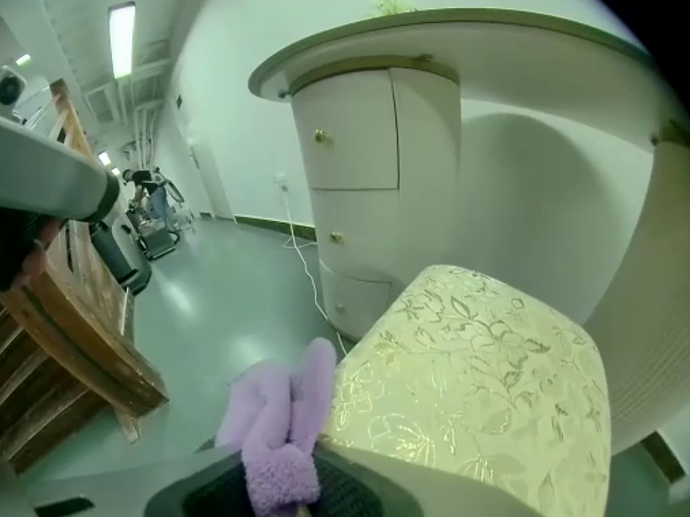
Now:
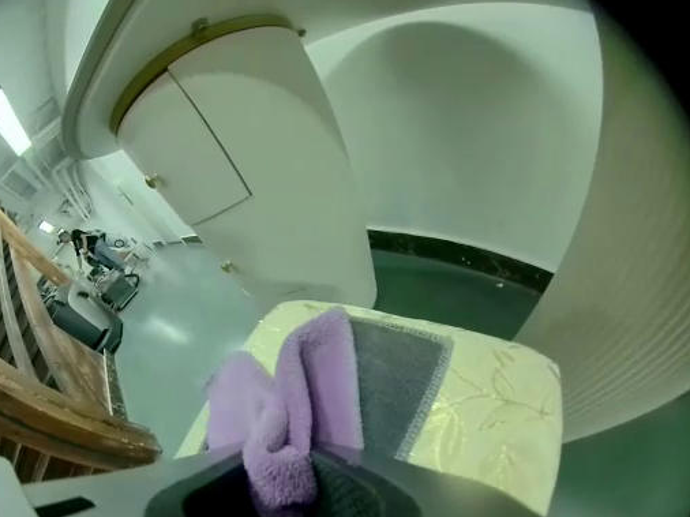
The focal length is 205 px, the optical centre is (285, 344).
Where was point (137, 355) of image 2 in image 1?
[158, 306]
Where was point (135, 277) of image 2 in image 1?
[176, 235]
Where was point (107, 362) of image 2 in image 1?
[127, 299]
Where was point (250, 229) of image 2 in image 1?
[380, 214]
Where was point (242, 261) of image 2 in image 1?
[353, 237]
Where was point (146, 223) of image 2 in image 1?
[203, 191]
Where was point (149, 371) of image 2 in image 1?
[172, 322]
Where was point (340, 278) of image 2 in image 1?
hidden
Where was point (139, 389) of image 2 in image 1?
[156, 335]
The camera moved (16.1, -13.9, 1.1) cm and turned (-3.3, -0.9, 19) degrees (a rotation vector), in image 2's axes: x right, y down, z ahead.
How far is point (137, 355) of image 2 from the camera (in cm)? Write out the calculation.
Same point in image 1: (158, 306)
Lens distortion: too large to triangulate
Depth ≈ 126.9 cm
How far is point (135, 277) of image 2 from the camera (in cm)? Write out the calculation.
Same point in image 1: (176, 235)
Lens distortion: too large to triangulate
Depth ≈ 231.0 cm
